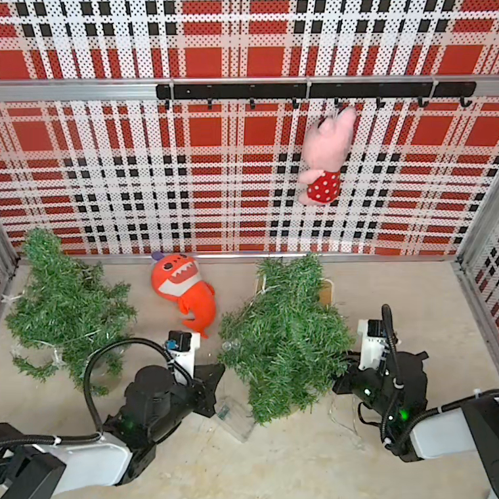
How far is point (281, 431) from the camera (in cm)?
94.0
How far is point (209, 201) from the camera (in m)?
1.172
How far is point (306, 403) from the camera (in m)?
0.796
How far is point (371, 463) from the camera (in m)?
0.896
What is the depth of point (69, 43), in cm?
86.3
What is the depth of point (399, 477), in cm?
88.1
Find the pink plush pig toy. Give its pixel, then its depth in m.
(324, 155), 0.953 m
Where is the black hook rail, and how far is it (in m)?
(421, 90), 0.900 m
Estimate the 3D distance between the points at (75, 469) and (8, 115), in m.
0.754
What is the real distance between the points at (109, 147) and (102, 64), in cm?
18.0
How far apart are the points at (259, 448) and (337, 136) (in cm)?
62.0
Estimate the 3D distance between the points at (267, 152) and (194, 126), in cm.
17.4
